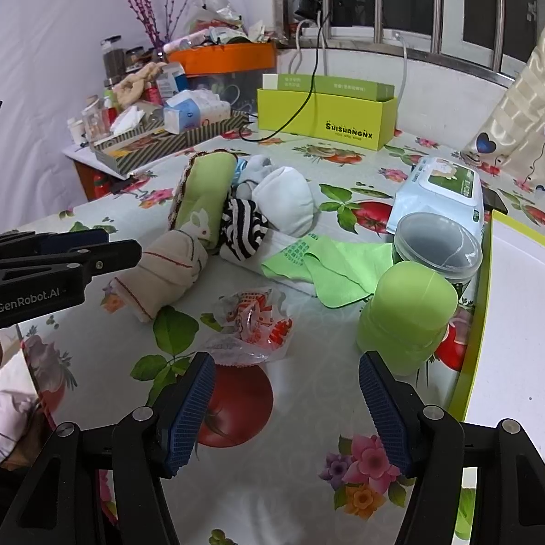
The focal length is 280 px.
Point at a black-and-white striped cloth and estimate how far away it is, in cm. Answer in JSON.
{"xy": [243, 226], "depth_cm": 21.7}
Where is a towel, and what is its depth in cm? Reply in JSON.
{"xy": [169, 266], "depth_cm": 19.9}
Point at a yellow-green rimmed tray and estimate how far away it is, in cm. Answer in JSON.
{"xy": [512, 366], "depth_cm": 16.7}
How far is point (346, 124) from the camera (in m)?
0.459
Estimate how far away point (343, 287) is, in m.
0.210
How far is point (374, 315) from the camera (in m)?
0.155
